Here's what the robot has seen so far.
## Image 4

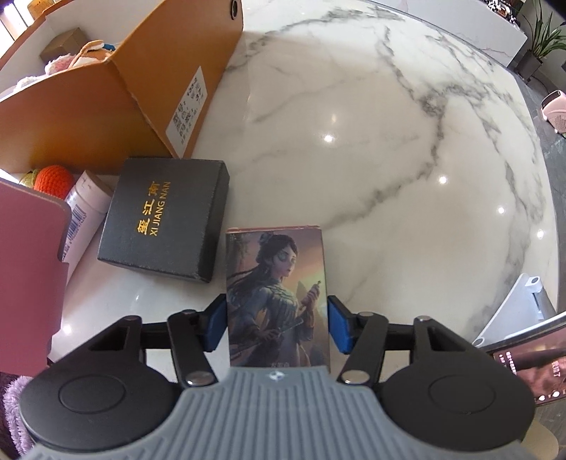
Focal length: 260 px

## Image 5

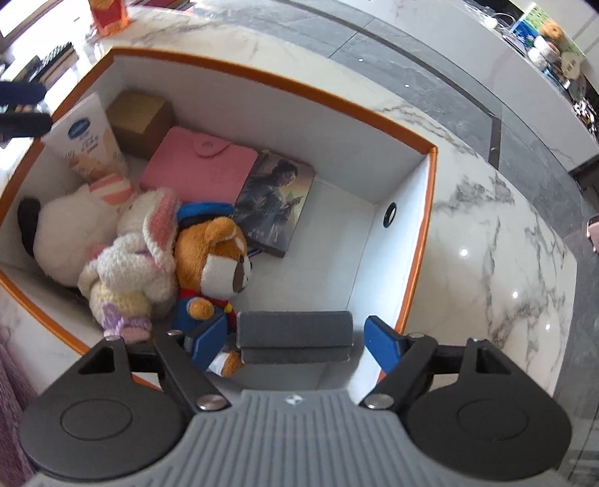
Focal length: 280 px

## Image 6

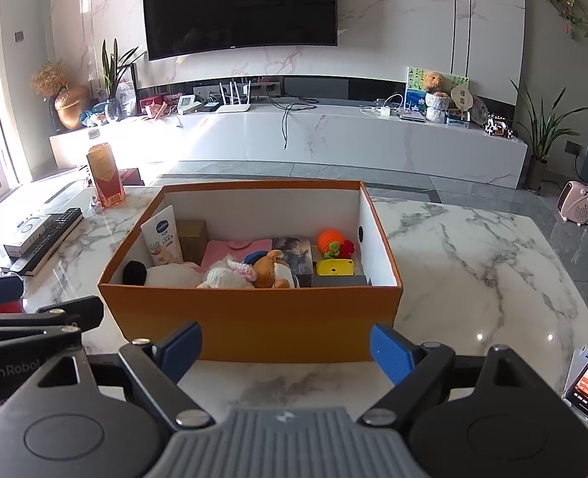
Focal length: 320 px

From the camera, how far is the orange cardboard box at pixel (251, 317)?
approximately 28.5 cm
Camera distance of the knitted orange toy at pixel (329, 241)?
approximately 45.5 cm
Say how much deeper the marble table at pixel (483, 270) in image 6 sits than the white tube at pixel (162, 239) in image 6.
approximately 6.4 cm
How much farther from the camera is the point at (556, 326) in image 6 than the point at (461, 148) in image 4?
13.8 cm
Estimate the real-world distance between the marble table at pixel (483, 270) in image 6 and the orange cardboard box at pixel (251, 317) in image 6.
approximately 38.6 cm
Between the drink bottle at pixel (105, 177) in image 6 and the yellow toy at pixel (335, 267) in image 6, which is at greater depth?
the drink bottle
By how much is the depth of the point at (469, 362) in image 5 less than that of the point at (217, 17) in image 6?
142.0 cm
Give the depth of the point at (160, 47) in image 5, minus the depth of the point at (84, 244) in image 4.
15.5 cm
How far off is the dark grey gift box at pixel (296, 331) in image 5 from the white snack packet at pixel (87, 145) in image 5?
approximately 22.2 cm
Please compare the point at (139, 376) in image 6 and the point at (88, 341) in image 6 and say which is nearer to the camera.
the point at (139, 376) in image 6
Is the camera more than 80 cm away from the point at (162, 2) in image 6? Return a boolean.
true
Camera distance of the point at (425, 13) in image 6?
approximately 137.0 cm
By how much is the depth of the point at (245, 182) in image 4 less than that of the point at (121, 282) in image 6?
13.0 cm
